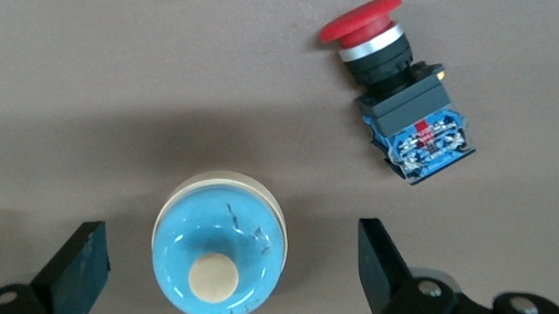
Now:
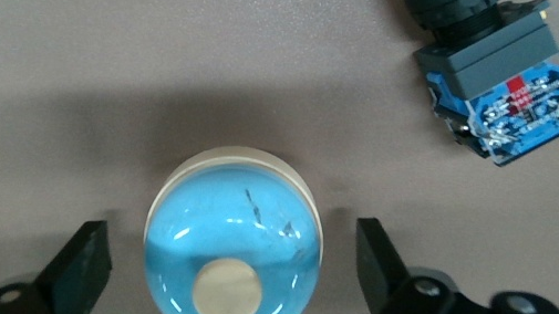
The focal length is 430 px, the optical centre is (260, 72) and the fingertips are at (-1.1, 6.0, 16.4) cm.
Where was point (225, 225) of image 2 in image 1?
[212, 230]
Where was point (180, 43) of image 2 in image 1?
[179, 92]
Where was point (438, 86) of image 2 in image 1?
[371, 126]
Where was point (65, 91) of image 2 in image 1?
[93, 119]
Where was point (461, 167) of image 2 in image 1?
[391, 185]
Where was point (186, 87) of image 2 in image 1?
[185, 121]
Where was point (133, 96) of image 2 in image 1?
[145, 125]
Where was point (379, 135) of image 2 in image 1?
[330, 161]
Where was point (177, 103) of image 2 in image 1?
[179, 133]
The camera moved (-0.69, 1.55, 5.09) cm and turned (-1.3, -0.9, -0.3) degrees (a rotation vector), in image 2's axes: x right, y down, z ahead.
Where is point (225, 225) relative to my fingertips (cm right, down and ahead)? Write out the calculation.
Same point in image 1: (212, 230)
Lens distortion: small
With the camera's turn undone = (212, 230) rotated by (1.3, 0.9, 0.3) degrees = (218, 219)
Parallax in x = 218 − 225 = -7 px, too small to triangulate
Estimated depth ≈ 12.7 cm
Right of the camera = (x − centre x) × depth ÷ focal length = (225 − 260) × 12.7 ÷ 430 = -1.0 cm
Down from the camera = (y − centre y) × depth ÷ focal length = (225 − 72) × 12.7 ÷ 430 = 4.5 cm
Offset = (right, down, depth) − fingertips = (-1.0, 4.5, 12.7) − (-1.1, 6.0, 16.4) = (0.1, -1.5, -3.7) cm
Is that point where the fingertips would close? no
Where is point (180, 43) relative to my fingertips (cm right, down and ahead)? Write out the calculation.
Same point in image 1: (179, 92)
Lens distortion: small
With the camera's turn undone = (179, 92) rotated by (1.3, 0.9, 0.3) degrees = (186, 82)
Parallax in y = 82 − 43 = 39 px
Pixels from centre = 82 − 72 = 10 px
Depth = (focal length × move down − pixels from centre × move ahead) ÷ parallax = (430 × 1.55 − 10 × 5.09) ÷ 39 = (666.5 − 50.9) ÷ 39 = 615.6 ÷ 39 = 15.8 cm
Right of the camera = (x − centre x) × depth ÷ focal length = (180 − 260) × 15.8 ÷ 430 = -2.9 cm
Down from the camera = (y − centre y) × depth ÷ focal length = (43 − 72) × 15.8 ÷ 430 = -1.1 cm
Offset = (right, down, depth) − fingertips = (-2.9, -1.1, 15.8) − (-1.1, 6.0, 16.4) = (-1.8, -7.1, -0.6) cm
Is that point where the fingertips would close? no
